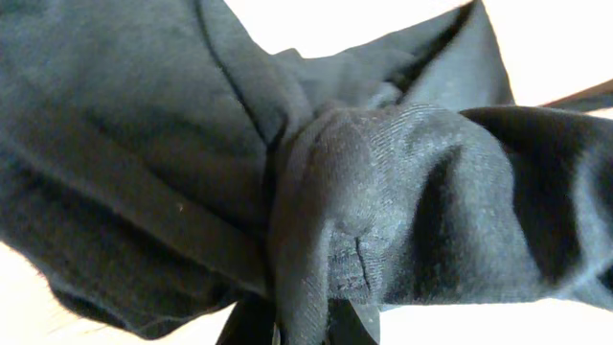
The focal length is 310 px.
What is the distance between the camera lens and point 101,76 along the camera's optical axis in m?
0.185

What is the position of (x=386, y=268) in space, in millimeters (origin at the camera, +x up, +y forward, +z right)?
(-38, 123, 31)

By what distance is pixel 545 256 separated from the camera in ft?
0.461

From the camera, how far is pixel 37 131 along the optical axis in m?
0.173

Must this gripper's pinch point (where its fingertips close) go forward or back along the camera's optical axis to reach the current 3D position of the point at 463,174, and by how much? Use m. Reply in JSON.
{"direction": "forward", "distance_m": 0.030}

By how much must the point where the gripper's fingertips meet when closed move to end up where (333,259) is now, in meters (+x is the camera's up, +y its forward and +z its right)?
(0.004, 0.014, 0.010)

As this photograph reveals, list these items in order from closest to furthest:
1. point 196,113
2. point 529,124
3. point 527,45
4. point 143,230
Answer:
point 529,124 → point 143,230 → point 196,113 → point 527,45

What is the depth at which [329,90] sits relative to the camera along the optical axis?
0.218 m

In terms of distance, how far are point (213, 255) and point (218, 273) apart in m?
0.011

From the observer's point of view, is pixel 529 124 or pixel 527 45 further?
pixel 527 45

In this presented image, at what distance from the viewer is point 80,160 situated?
17.5 centimetres

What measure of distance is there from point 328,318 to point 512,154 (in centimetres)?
13.4

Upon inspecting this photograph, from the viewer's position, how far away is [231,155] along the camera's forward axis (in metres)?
0.185

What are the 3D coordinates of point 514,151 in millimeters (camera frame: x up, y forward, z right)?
(11, 150, 100)

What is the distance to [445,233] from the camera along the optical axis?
125mm

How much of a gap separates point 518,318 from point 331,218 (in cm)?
32.9

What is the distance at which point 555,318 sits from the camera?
0.328 meters

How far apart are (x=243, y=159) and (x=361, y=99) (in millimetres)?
94

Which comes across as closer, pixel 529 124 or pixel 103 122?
pixel 529 124

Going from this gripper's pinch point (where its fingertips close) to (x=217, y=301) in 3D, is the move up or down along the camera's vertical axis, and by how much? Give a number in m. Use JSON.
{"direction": "down", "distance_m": 0.037}

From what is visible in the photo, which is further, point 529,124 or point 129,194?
point 129,194

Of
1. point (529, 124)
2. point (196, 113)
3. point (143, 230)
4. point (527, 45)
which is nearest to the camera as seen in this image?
point (529, 124)

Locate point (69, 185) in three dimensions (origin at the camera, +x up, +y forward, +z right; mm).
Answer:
(-6, 171, -133)

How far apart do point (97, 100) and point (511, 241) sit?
0.234 meters

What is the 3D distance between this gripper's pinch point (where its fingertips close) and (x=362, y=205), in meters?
0.032

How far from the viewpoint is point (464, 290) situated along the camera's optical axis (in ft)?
0.407

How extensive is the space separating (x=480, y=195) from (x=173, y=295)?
0.165 m
